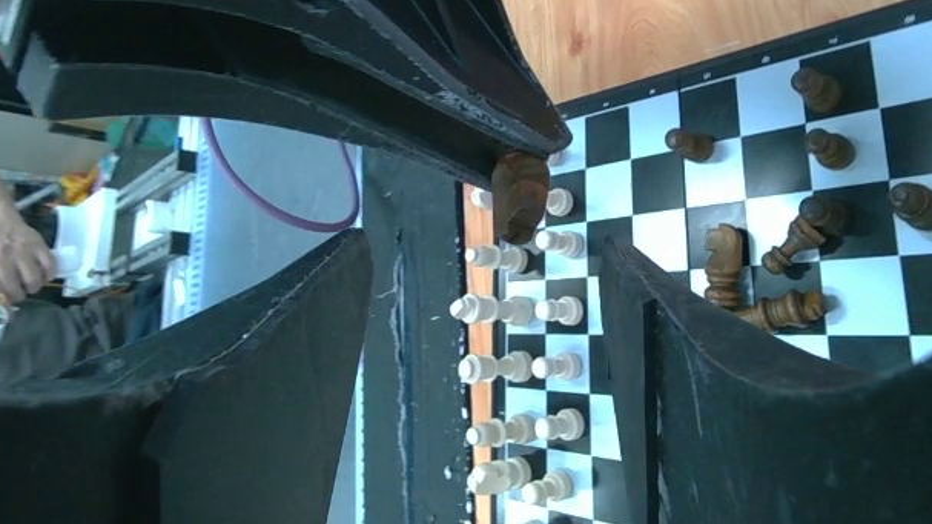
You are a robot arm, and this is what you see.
Prompt: How big is the gap between the gripper tips and the board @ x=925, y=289?
Response: About 20.4cm straight-line.

